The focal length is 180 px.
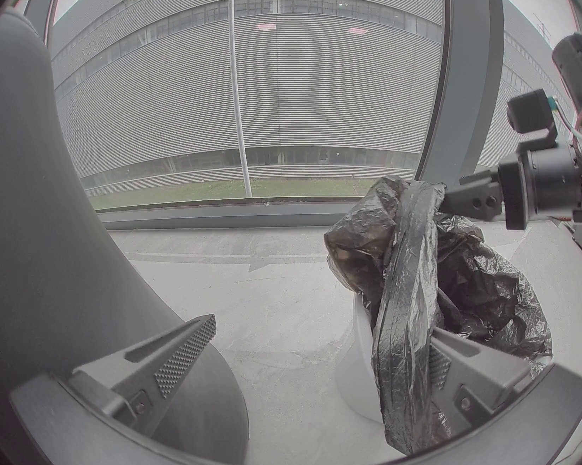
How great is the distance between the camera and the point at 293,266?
449 millimetres

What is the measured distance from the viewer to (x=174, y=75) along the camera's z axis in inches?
13.41

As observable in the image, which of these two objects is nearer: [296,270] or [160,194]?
[296,270]

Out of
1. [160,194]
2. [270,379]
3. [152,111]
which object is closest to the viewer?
[270,379]

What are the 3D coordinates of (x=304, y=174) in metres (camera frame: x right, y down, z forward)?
(0.040, -0.178, 0.549)

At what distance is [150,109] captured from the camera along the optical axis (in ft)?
1.277

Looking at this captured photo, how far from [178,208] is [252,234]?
0.294m

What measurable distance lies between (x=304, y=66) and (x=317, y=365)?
64.9cm

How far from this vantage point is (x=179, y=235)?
539mm

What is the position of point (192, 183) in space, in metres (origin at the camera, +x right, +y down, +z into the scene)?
(-0.328, -0.158, 0.557)

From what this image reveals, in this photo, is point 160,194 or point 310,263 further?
point 160,194

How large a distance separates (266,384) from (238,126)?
1.934 feet

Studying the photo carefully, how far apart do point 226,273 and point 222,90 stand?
473 millimetres

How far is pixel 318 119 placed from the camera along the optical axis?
442mm

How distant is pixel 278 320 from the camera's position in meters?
0.345

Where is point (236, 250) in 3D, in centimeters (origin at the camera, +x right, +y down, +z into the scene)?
(-15.1, 5.0, 49.4)

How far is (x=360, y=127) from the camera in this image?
452mm

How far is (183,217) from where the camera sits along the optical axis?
1.780 feet

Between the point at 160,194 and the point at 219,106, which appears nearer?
the point at 219,106

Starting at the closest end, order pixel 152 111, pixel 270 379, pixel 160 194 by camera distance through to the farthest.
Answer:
pixel 270 379 < pixel 152 111 < pixel 160 194

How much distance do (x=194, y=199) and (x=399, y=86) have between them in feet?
2.394

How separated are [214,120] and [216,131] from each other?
0.032 metres

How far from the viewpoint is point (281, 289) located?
401 mm
